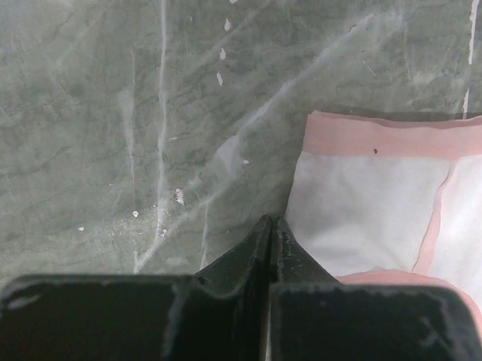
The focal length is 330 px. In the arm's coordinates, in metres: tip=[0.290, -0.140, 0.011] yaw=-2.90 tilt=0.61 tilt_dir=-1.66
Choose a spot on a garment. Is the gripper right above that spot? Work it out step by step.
Garment: pixel (461, 202)
Where the gripper would land: (272, 219)
Offset right in the picture ≈ 0.097 m
Offset up in the picture ≈ 0.003 m
Picture right, in the arm's axes = (cos(yaw), sin(yaw)) = (cos(-2.90), sin(-2.90)) = (-0.971, -0.239)
Picture up, in the arm's axes = (-sin(yaw), cos(yaw)) = (0.239, -0.971)
Move = offset right × picture right + offset up × picture up = 0.097 × (-0.971, -0.239) + 0.003 × (0.239, -0.971) = (-0.093, -0.026) m
Target = tip + move = (0.290, -0.140) + (-0.093, -0.026) = (0.197, -0.166) m
Length of the move = √((-0.093)² + (-0.026)²) = 0.097 m
Lined up (within 0.02 m)? 0.097 ≥ 0.02, so no
